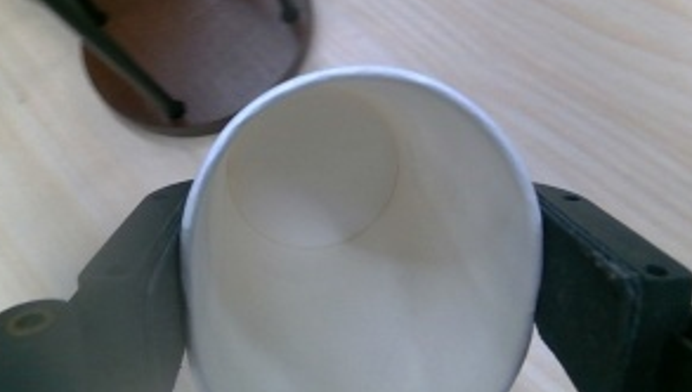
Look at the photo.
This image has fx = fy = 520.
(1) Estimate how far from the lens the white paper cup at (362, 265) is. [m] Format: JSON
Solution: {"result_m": 0.145}
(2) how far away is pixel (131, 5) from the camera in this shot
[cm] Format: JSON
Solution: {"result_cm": 22.8}
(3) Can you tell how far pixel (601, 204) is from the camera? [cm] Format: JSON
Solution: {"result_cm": 19.9}
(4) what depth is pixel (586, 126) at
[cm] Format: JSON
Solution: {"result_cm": 20.7}
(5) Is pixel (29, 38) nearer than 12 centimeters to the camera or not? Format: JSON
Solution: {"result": false}
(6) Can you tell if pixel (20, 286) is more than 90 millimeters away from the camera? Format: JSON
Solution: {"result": true}
